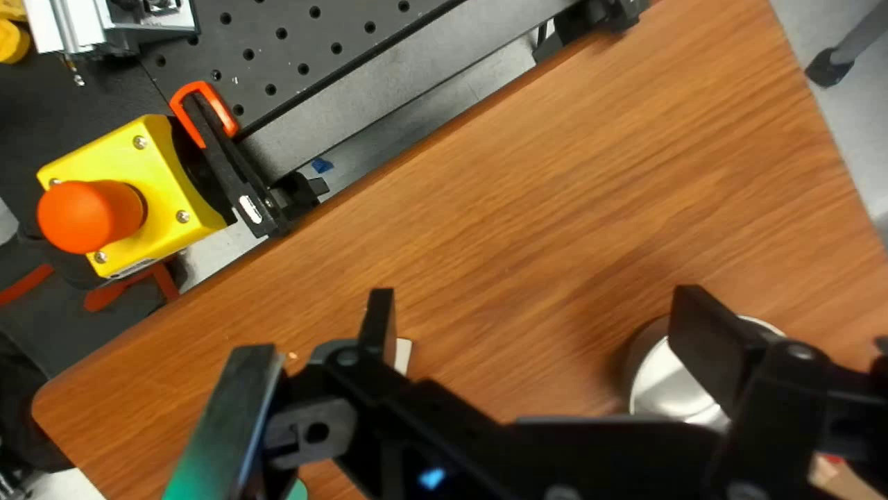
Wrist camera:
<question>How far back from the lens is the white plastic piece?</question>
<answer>37.1cm, roughly.</answer>
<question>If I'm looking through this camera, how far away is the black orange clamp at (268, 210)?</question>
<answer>It's 31.4cm away.</answer>
